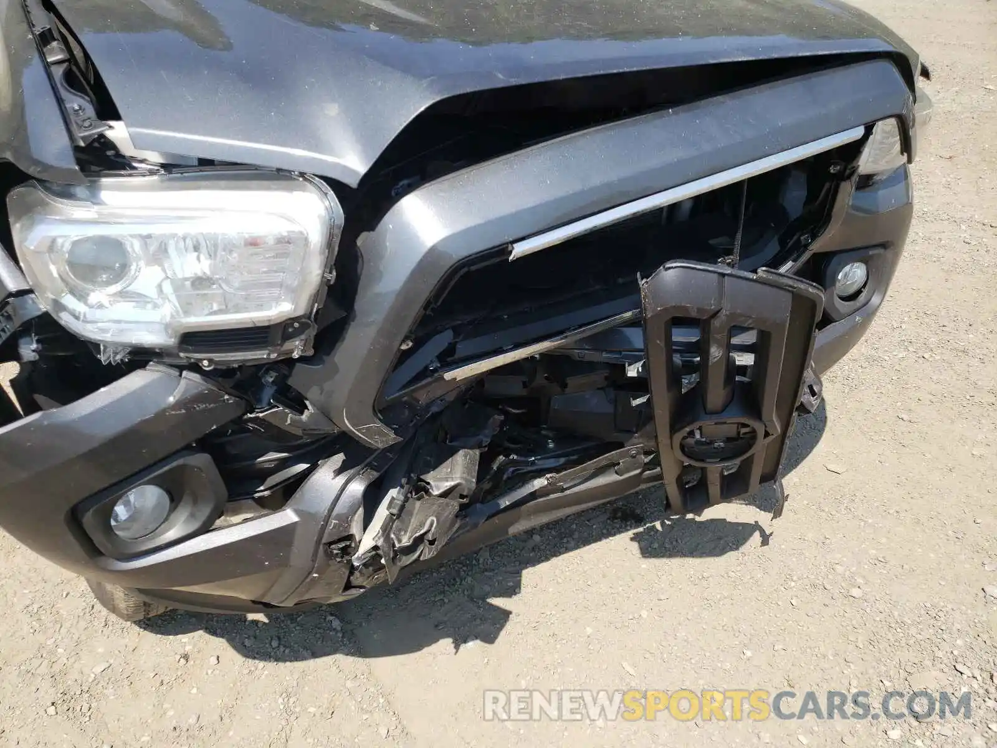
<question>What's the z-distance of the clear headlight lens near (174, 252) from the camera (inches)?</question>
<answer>~51.4 in.</answer>
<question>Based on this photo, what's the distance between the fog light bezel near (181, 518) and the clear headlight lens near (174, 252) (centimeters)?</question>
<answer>~42.2 cm.</answer>
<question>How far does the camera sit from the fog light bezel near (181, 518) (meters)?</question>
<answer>~1.528 m.</answer>
